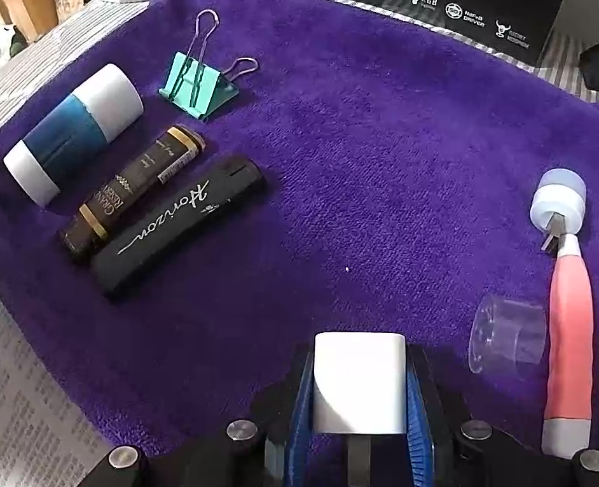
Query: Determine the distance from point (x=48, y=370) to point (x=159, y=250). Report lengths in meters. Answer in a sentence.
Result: The distance of point (x=48, y=370) from point (x=159, y=250) is about 0.062 m.
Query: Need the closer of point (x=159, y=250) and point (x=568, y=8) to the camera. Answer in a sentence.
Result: Checking point (x=159, y=250) against point (x=568, y=8), the one with less depth is point (x=159, y=250).
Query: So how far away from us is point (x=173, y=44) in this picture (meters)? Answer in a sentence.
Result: From the viewpoint of this photo, point (x=173, y=44) is 0.218 m away.
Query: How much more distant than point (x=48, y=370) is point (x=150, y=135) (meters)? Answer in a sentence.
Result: Compared with point (x=48, y=370), point (x=150, y=135) is farther from the lens by 0.086 m.
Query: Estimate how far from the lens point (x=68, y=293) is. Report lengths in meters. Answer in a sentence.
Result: The camera sees point (x=68, y=293) at a depth of 0.149 m.
